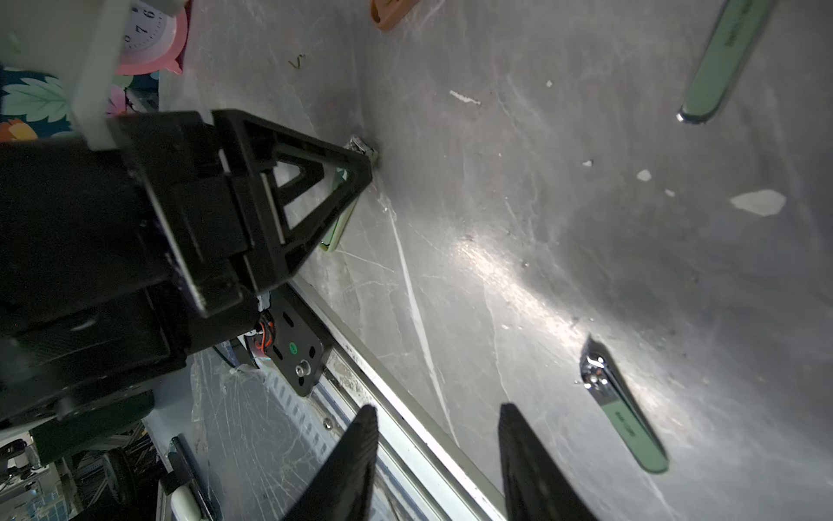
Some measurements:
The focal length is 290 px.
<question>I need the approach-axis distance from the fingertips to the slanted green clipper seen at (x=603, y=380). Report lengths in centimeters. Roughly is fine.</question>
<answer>4 cm</answer>
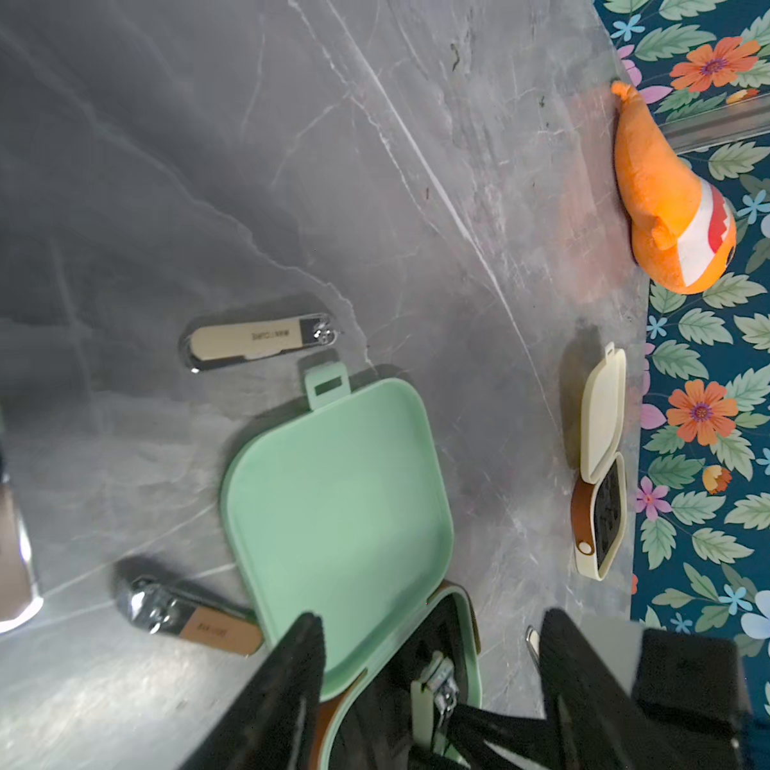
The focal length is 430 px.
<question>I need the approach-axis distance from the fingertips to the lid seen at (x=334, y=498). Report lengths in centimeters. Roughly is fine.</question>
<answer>9 cm</answer>
